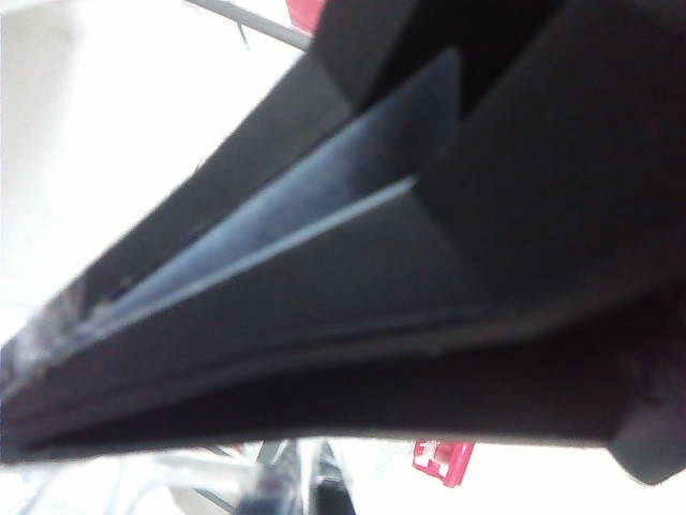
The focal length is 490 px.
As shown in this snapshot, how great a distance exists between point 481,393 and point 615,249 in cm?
3.6

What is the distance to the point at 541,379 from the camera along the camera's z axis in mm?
72

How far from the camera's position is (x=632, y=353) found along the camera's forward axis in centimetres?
6.3

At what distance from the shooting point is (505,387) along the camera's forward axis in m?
0.069

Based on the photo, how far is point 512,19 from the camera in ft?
0.198

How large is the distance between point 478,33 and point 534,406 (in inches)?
2.00

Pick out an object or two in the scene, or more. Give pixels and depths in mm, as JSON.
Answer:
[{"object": "red tag", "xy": [443, 461], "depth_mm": 648}]

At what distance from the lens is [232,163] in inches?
2.27

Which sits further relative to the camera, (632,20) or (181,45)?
(181,45)

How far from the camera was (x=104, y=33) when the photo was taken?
0.362 metres

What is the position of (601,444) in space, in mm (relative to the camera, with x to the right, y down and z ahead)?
(39, 29, 76)

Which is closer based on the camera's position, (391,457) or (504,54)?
(504,54)

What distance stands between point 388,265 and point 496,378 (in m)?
0.034

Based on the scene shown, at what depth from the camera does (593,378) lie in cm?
7.4

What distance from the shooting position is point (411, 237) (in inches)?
1.73

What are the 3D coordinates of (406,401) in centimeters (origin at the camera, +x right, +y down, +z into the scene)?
(0.7, 1.8, 6.1)

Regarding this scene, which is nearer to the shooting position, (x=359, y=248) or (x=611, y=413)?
(x=359, y=248)
